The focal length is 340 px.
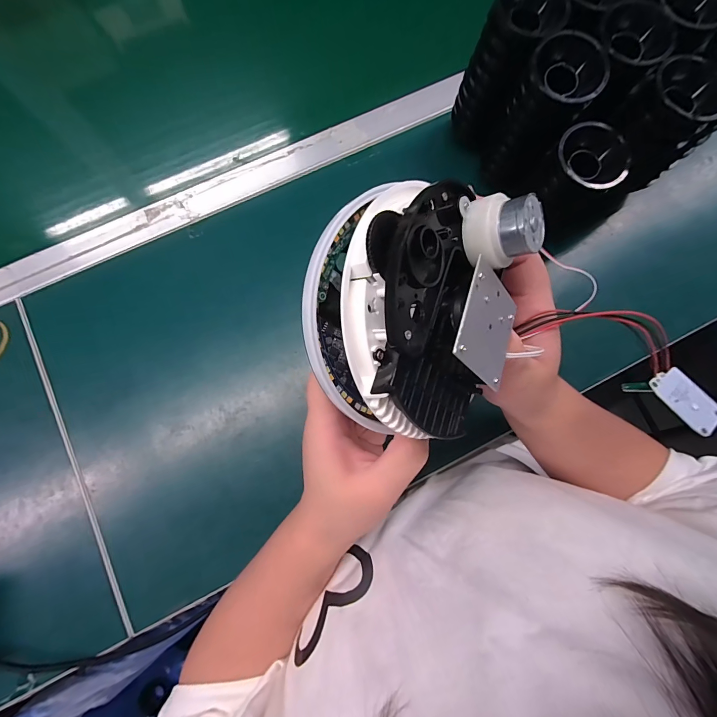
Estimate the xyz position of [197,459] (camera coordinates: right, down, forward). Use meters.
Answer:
(-0.156, 0.098, 0.329)

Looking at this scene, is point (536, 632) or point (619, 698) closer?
point (619, 698)

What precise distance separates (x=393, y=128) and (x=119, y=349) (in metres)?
0.387

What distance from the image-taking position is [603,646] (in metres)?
0.166

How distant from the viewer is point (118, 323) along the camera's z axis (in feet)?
1.181

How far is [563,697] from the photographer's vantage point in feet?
0.518

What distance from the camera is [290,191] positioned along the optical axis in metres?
0.383

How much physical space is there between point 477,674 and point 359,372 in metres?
0.169

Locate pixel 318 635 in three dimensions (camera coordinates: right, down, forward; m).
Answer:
(-0.026, 0.177, 0.217)

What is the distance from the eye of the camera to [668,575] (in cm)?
17.9

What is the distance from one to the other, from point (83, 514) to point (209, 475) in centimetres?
11.9

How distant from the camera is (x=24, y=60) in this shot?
57.7 centimetres

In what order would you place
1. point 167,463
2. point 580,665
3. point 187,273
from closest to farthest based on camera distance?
point 580,665, point 167,463, point 187,273

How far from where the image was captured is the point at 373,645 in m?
0.192

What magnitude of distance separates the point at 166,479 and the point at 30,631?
163mm

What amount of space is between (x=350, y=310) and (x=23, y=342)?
1.308ft

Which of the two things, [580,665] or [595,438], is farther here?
[595,438]

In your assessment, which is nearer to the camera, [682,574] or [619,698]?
[619,698]

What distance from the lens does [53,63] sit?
2.027 feet

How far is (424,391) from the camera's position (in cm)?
15.1

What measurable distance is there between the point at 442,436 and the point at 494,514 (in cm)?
12.1

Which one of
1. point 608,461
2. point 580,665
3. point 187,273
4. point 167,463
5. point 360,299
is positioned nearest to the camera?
point 360,299

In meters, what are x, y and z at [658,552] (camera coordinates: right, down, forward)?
(0.168, 0.109, 0.190)
